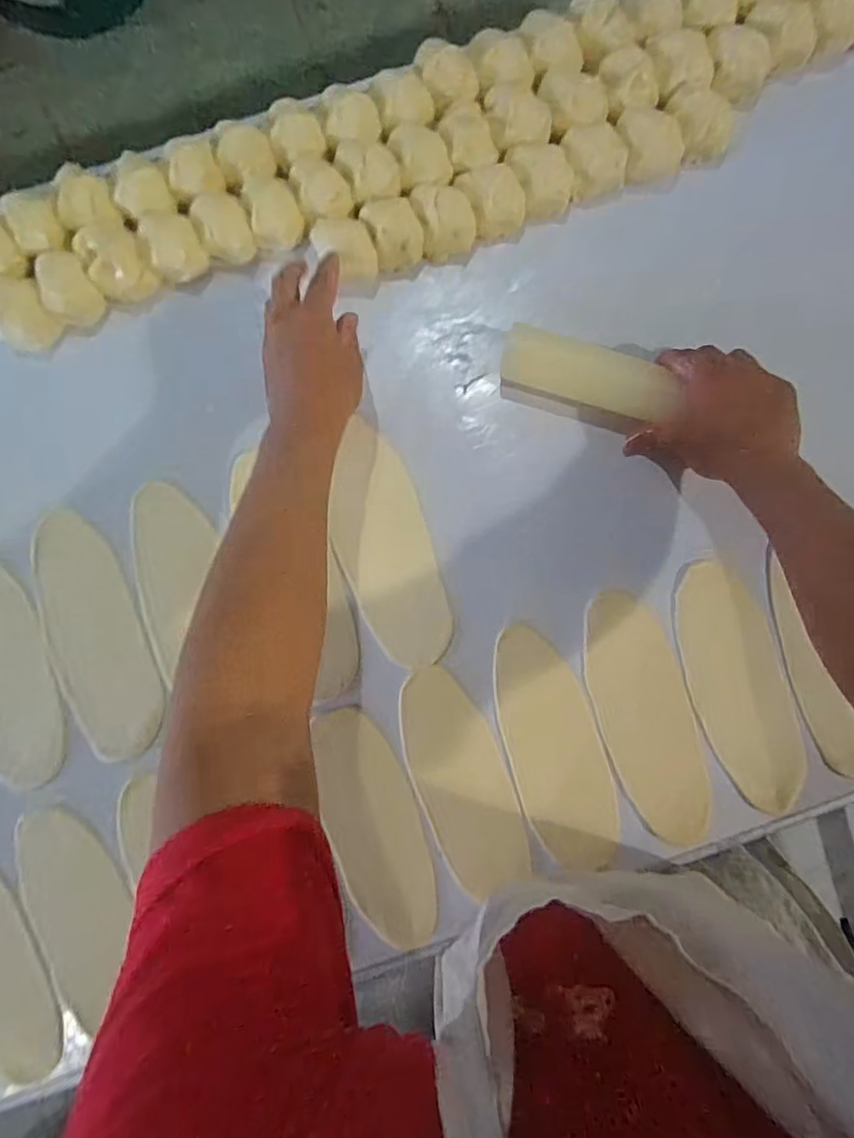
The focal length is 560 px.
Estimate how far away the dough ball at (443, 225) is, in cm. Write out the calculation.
Edges: (434, 185), (456, 261)
Physical size ≈ 7.2 cm
Size in pixels = √((456 - 434)² + (261 - 185)²) = 79 px
Depth = focal length × physical size / size in pixels = 560 × 7.2 / 79 = 51.0 cm
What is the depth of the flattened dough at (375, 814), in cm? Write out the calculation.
Edges: (335, 710), (411, 950)
Physical size ≈ 23.4 cm
Size in pixels = √((411 - 335)² + (950 - 710)²) = 252 px
Depth = focal length × physical size / size in pixels = 560 × 23.4 / 252 = 52.0 cm
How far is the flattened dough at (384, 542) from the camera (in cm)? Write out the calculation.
Edges: (351, 420), (433, 664)
Physical size ≈ 24.1 cm
Size in pixels = √((433 - 351)² + (664 - 420)²) = 257 px
Depth = focal length × physical size / size in pixels = 560 × 24.1 / 257 = 52.5 cm
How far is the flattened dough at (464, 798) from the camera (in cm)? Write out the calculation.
Edges: (417, 669), (504, 885)
Physical size ≈ 21.8 cm
Size in pixels = √((504 - 417)² + (885 - 669)²) = 233 px
Depth = focal length × physical size / size in pixels = 560 × 21.8 / 233 = 52.4 cm
